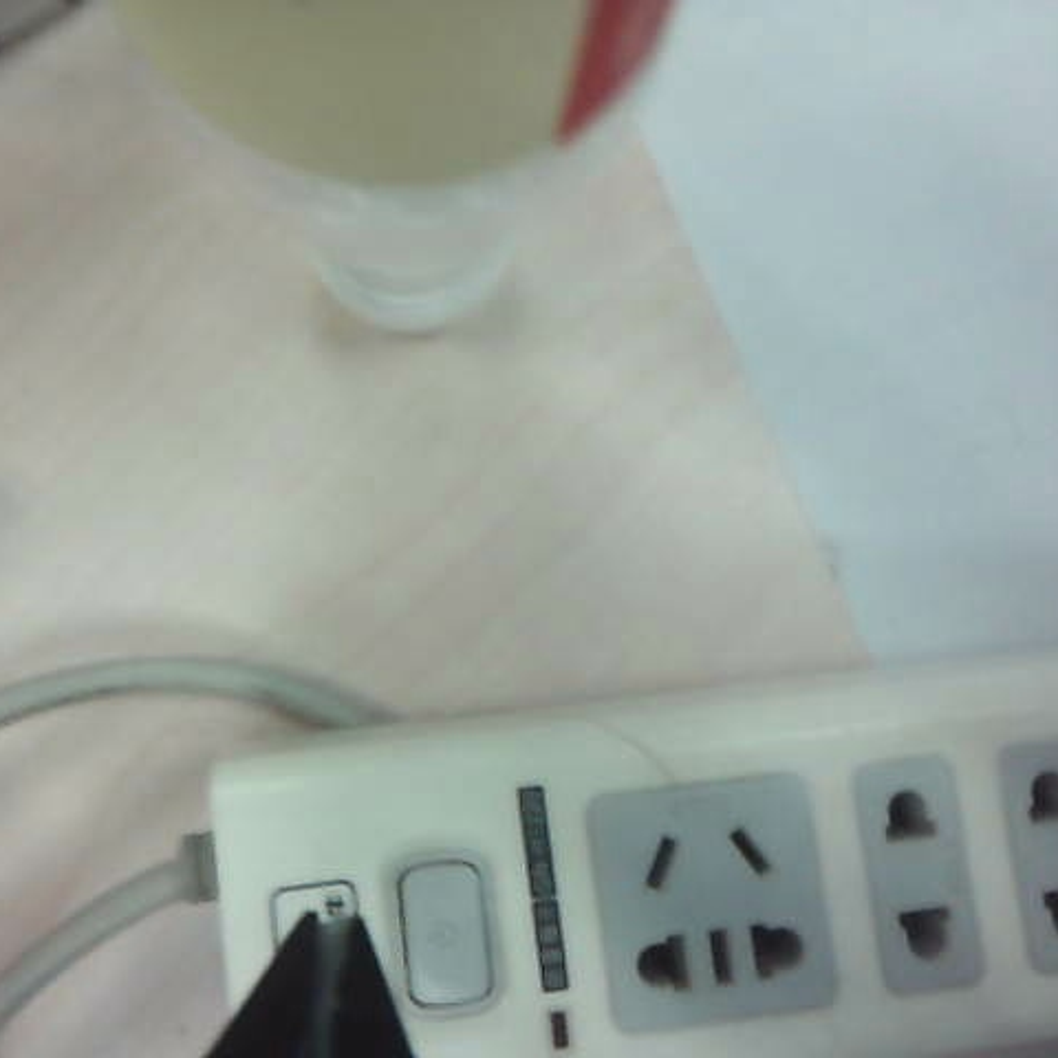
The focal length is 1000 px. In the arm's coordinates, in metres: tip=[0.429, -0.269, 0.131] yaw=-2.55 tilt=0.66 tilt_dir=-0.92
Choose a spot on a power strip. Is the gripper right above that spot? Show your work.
Power strip: at (697, 862)
Where the gripper would land: (379, 843)
Offset right in the image ~ 0.048 m
Offset up in the image ~ -0.002 m
Image right, in the arm's axes = (cos(yaw), sin(yaw)) = (cos(-2.55), sin(-2.55)) = (-0.830, -0.558)
Image up, in the arm's axes = (-sin(yaw), cos(yaw)) = (0.558, -0.830)
Move = offset right * image right + offset up * image up = 0.048 * (-0.830, -0.558) + (-0.002) * (0.558, -0.830) = (-0.041, -0.025) m
Goal = tip + move = (0.429, -0.269) + (-0.041, -0.025) = (0.388, -0.294) m
Length of the move = sqrt((-0.041)**2 + (-0.025)**2) = 0.048 m
Lined up (within 0.02 m)? 0.048 >= 0.02, so no
